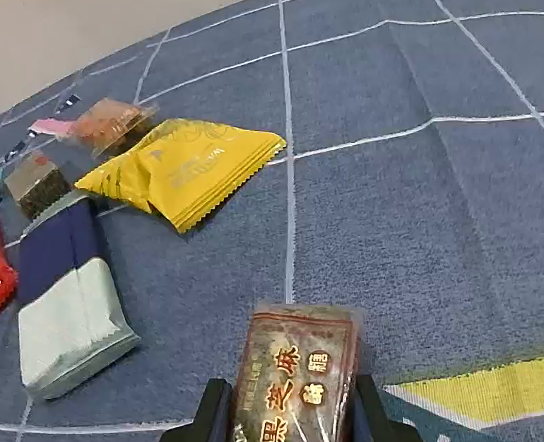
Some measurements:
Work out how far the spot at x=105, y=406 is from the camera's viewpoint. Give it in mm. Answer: It's 147 mm away.
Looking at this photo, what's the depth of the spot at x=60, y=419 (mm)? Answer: Approximately 149 mm.
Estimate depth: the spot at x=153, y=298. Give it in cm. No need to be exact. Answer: Roughly 18 cm from the viewpoint.
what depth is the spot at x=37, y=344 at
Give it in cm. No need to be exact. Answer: 16 cm.
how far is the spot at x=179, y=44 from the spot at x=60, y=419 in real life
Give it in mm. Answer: I'd say 342 mm.
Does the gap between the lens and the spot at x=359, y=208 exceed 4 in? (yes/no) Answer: yes
